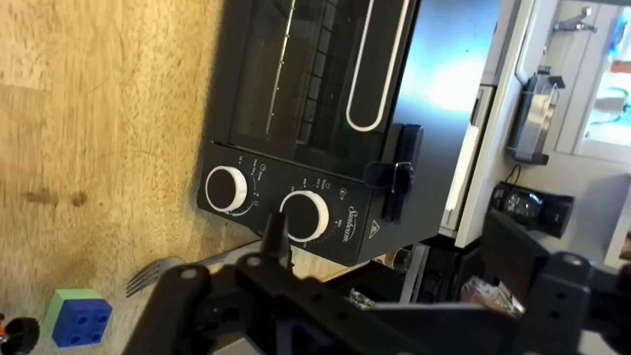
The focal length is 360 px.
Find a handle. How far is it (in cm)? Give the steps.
Pixel: (386, 14)
Edges: (357, 59), (394, 68)
Apparent size = √((394 − 357)² + (68 − 59)²) = 38 px
Actual size ≈ 2.5 cm
Distance from the camera = focal length × actual size ÷ apparent size = 360 × 2.5 ÷ 38 = 23.7 cm
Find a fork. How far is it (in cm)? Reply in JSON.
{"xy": [145, 277], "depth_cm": 37.9}
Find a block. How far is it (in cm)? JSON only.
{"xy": [84, 313], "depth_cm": 29.5}
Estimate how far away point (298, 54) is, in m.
0.327
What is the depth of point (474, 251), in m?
1.538
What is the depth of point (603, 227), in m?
1.622
